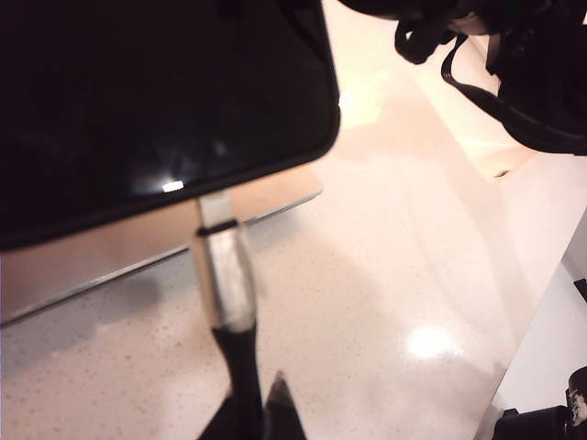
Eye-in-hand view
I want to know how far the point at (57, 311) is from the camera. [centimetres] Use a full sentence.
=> The distance between the lens and the point at (57, 311) is 17 cm.
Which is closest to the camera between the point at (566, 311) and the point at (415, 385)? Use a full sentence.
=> Of the two, the point at (566, 311) and the point at (415, 385), the one nearest the camera is the point at (415, 385).
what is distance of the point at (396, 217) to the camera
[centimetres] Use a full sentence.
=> From the lens, the point at (396, 217) is about 36 cm away.
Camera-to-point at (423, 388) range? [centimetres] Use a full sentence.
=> Measured from the camera, the point at (423, 388) is 28 cm away.
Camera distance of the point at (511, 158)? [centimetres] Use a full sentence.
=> The point at (511, 158) lies at roughly 66 cm from the camera.
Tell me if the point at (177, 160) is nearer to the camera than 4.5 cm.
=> no
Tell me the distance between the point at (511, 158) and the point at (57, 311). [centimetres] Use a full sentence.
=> The distance from the point at (511, 158) to the point at (57, 311) is 66 cm.
